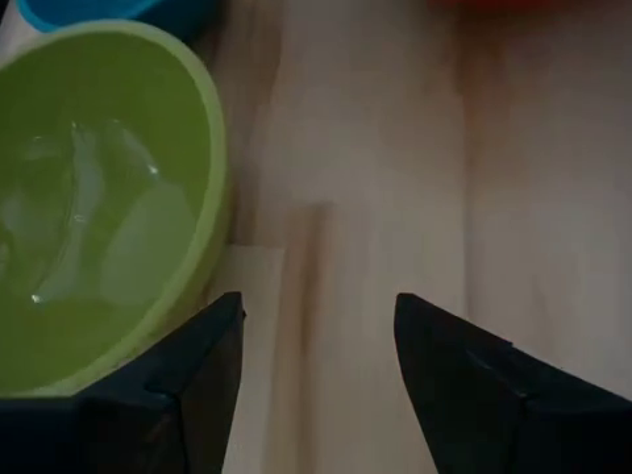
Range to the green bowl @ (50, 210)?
It's 243 mm away.
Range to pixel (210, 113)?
It's 170 mm away.
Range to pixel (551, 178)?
It's 215 mm away.
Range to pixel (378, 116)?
It's 247 mm away.
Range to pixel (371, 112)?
It's 248 mm away.
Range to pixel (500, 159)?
It's 223 mm away.
